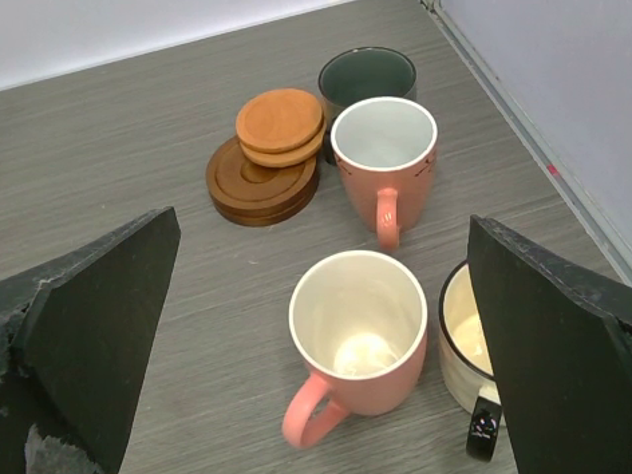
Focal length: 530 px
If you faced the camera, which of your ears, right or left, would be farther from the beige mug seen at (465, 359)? Right.
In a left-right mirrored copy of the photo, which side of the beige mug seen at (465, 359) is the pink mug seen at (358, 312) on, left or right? Right.
